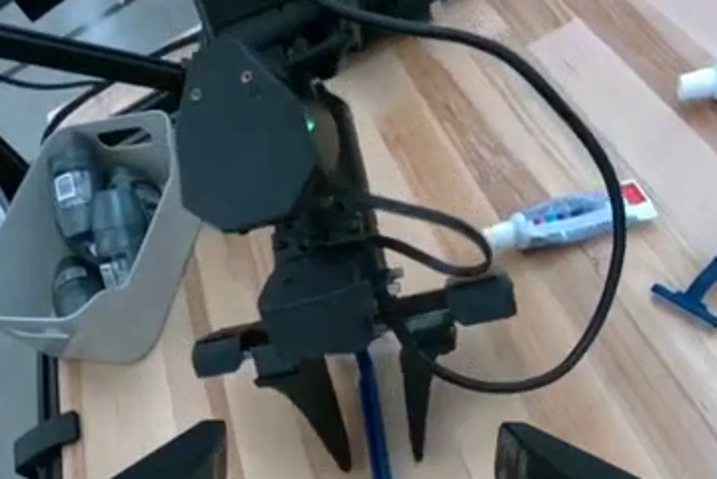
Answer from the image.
Q1. To center the gripper on the white lid near (697, 83), go left or right?
A1. right

Q2. How far off is the white lid near (697, 83) from whoever took this picture?
A2. 41 centimeters

Q3. To aim at the white lid near (697, 83), must I shift up or down in what my camera sees?
A3. up

